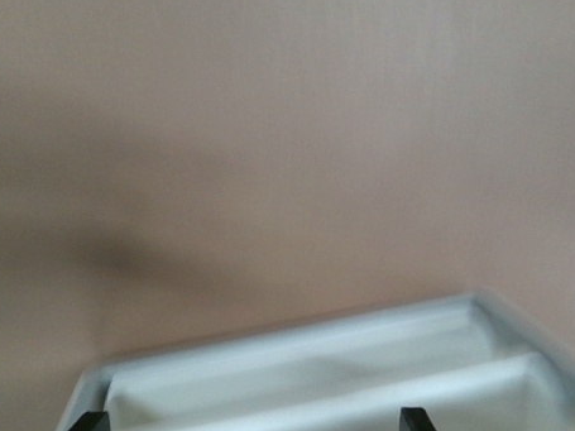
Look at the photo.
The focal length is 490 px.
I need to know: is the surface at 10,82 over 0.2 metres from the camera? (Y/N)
Y
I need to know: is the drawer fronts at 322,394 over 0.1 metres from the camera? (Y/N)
Y
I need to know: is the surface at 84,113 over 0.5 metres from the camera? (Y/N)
N
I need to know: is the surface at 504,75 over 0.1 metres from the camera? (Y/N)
Y
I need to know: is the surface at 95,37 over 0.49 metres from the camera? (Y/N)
N
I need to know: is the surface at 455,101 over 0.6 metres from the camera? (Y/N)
N
